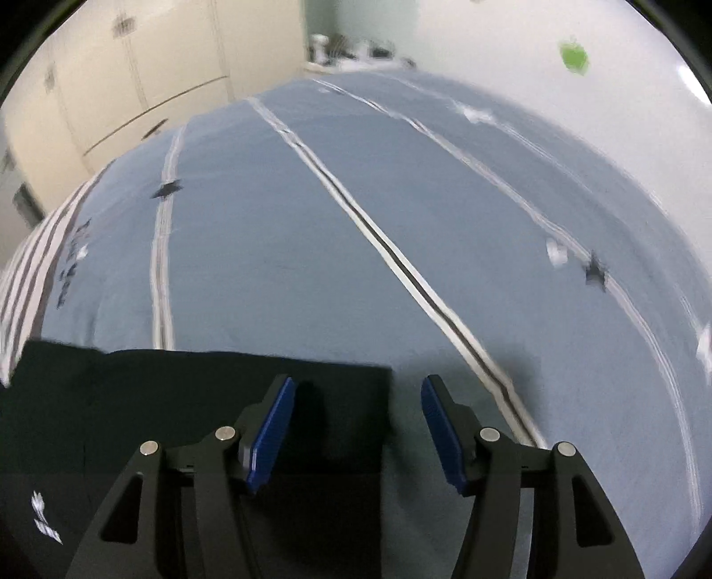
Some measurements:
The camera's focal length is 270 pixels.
Operator: Camera distance of the spot at pixel (438, 428)?
A. 0.15 m B. 0.09 m
Robot: B
Operator: Range to the spot at pixel (305, 132)?
A. 1.02 m B. 0.56 m C. 0.31 m
Robot: C
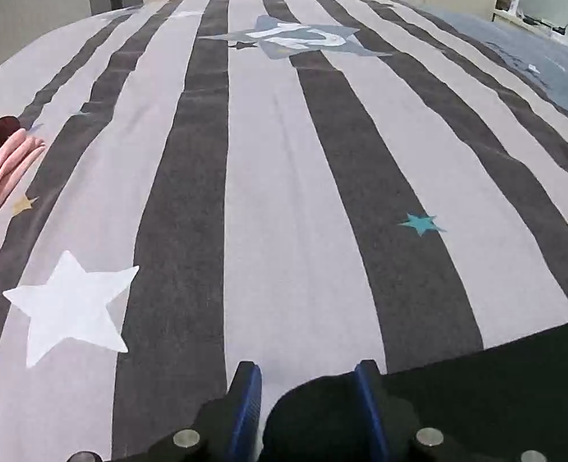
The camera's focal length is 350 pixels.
Operator: Camera distance of the spot at pixel (262, 259)?
A. 0.07 m B. 0.03 m C. 0.15 m
Robot: C
Operator: Range to the spot at pixel (151, 337)?
A. 0.07 m B. 0.12 m
Robot: B
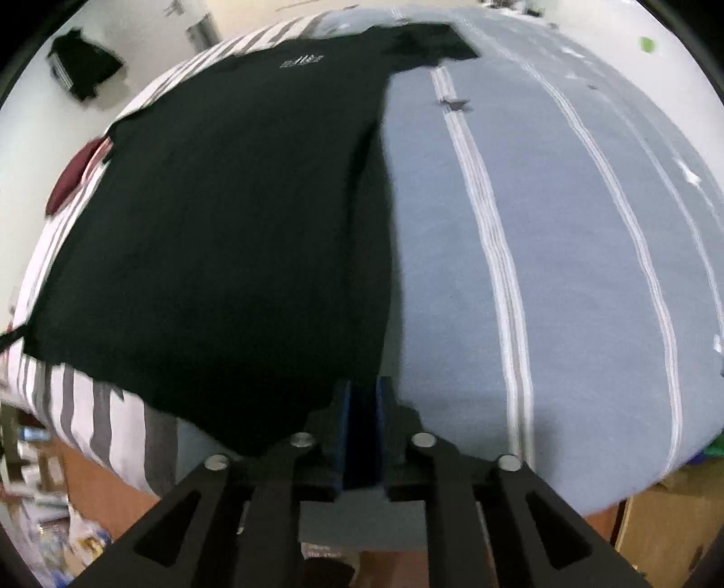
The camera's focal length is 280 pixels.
Operator: Camera distance of the spot at pixel (401, 106)?
A. 0.43 m B. 0.81 m C. 0.12 m D. 0.23 m
Robot: D
Operator: Range to the spot at pixel (591, 311)?
A. 0.15 m B. 0.08 m C. 0.51 m D. 0.27 m
Robot: A
